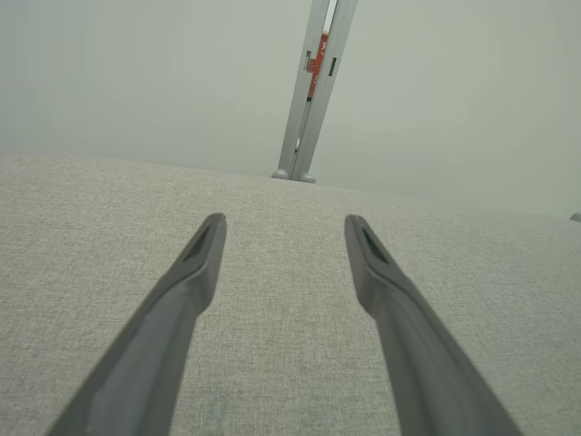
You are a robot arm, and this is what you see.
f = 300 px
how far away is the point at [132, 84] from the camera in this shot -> 55.5 cm
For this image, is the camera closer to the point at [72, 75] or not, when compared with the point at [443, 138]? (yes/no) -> yes
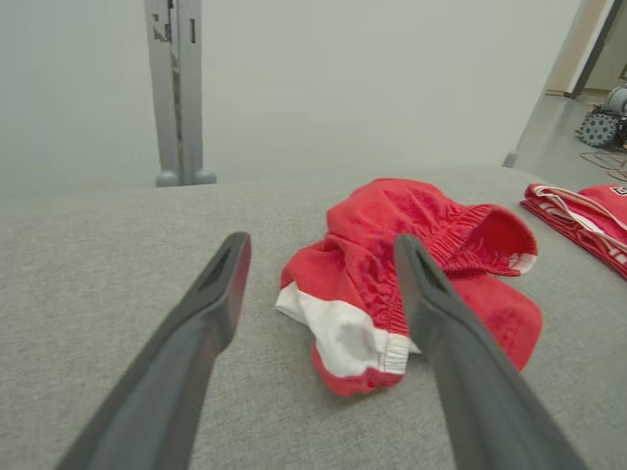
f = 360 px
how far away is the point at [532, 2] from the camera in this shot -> 81.2 cm
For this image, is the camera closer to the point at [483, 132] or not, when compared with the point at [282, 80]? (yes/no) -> no
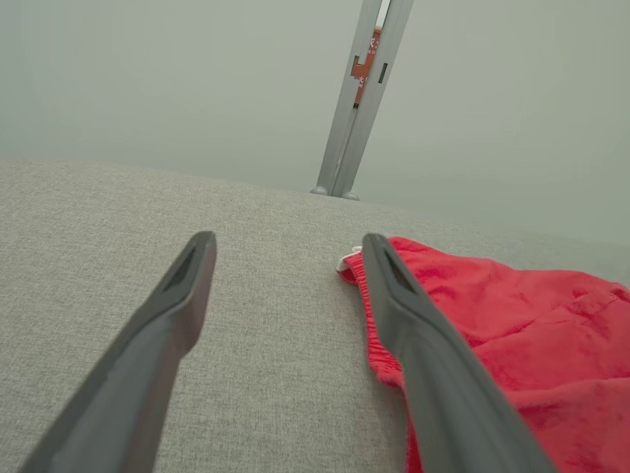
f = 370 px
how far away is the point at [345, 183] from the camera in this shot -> 78.2 cm
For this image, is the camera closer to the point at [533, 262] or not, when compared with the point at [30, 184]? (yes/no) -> no
